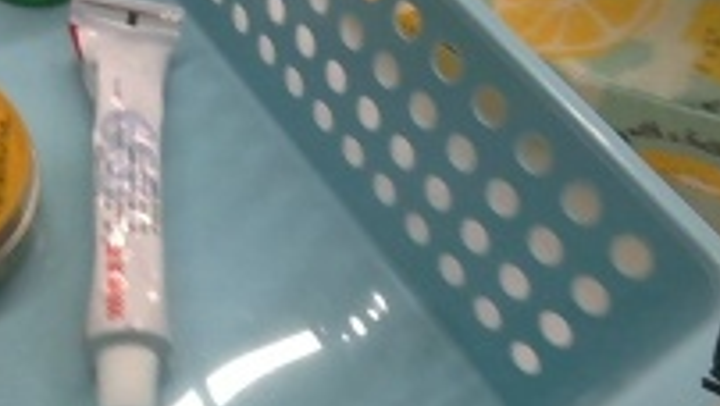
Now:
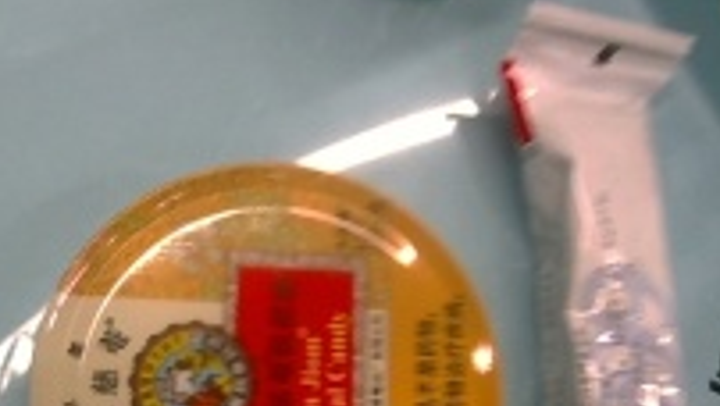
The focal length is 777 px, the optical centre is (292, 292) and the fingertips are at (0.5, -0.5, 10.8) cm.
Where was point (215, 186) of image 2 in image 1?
out of view
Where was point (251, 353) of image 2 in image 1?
out of view
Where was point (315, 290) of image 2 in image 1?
out of view
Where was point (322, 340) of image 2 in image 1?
out of view
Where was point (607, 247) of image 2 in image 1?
[116, 102]
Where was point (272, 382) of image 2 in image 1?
out of view
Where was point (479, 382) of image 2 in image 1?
[17, 157]
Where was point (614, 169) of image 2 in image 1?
[129, 69]
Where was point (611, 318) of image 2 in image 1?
[116, 136]
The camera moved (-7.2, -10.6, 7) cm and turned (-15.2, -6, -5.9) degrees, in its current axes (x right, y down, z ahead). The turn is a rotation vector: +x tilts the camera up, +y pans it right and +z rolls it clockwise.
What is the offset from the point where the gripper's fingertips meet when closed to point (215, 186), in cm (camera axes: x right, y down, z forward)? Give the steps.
Match in image 1: out of view, so can't triangulate
Estimated depth ≈ 12.0 cm
Right of the camera = (x − centre x) × depth ÷ focal length = (215 − 292) × 12.0 ÷ 777 = -1.2 cm
Down from the camera = (y − centre y) × depth ÷ focal length = (186 − 292) × 12.0 ÷ 777 = -1.6 cm
From the fingertips = (right, down, depth) − fingertips = (-1.2, -1.6, 12.0) − (0.5, -0.5, 10.8) = (-1.7, -1.1, 1.2) cm
Between the fingers? no
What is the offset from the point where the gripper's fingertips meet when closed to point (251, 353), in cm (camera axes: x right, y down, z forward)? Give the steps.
Match in image 1: out of view, so can't triangulate
Estimated depth ≈ 11.5 cm
Right of the camera = (x − centre x) × depth ÷ focal length = (251 − 292) × 11.5 ÷ 777 = -0.6 cm
Down from the camera = (y − centre y) × depth ÷ focal length = (353 − 292) × 11.5 ÷ 777 = 0.9 cm
From the fingertips = (right, down, depth) − fingertips = (-0.6, 0.9, 11.5) − (0.5, -0.5, 10.8) = (-1.1, 1.4, 0.7) cm
Between the fingers? maybe
